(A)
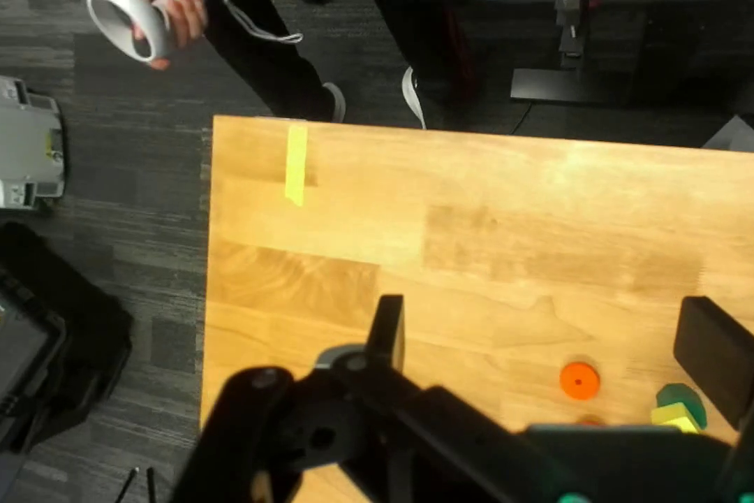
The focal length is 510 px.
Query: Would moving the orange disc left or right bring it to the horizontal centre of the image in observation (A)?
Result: left
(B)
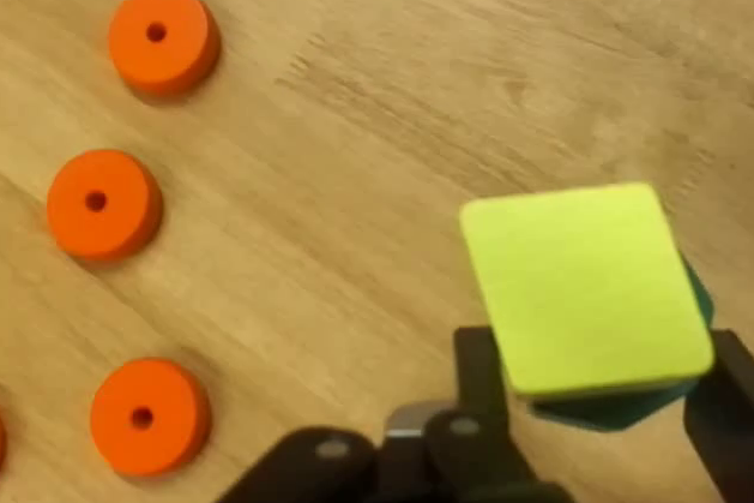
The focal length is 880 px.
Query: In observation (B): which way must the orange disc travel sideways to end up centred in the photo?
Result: right
